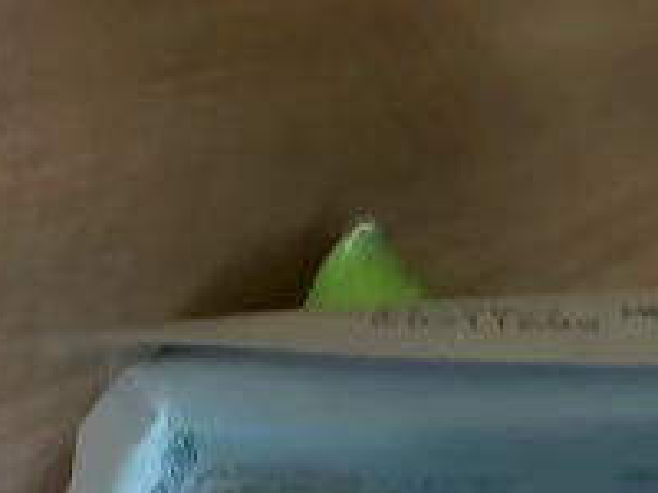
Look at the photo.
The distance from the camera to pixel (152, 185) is 20.9 cm.
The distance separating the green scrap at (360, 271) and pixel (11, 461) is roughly 7.8 cm.
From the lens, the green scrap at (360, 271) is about 23.7 cm away.
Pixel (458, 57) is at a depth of 26.8 cm.
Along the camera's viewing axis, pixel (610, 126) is 31.6 cm out.
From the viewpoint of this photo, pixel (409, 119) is 25.5 cm away.
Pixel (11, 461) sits 19.3 cm from the camera.
